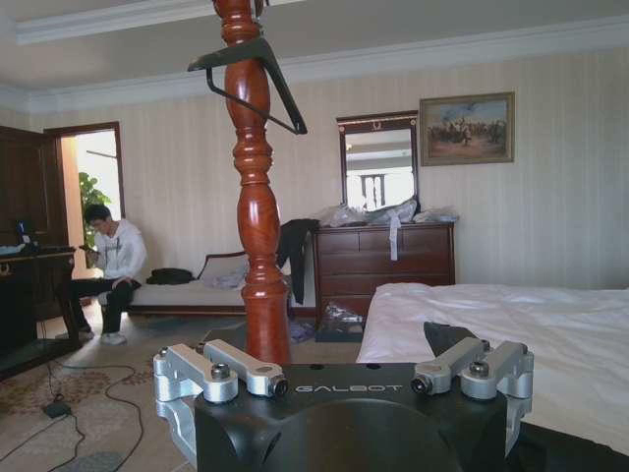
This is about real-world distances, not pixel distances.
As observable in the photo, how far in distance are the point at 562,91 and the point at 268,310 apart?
12.246ft

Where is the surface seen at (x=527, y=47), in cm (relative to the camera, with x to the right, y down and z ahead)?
(185.5, -170.6, 337.7)

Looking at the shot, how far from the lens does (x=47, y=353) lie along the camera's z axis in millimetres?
2827

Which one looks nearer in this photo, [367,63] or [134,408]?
[134,408]

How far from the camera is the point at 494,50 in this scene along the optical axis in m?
3.425

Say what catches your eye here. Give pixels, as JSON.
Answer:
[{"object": "black hanger", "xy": [251, 74]}]

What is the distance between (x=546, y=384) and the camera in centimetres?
71.8

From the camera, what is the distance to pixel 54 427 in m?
1.889

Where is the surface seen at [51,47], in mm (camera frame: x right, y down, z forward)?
(-2250, -1649, 3264)

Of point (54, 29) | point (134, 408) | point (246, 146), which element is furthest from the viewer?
point (54, 29)

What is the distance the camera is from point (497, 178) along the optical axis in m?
3.491

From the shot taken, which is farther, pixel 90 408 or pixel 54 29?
pixel 54 29

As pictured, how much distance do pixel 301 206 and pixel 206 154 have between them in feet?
3.726

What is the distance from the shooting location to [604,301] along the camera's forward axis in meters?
1.410

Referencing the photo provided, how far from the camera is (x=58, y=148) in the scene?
4.384 meters

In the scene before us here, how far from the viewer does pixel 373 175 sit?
11.960ft

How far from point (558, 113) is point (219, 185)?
322.5 cm

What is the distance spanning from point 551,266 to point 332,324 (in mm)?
2046
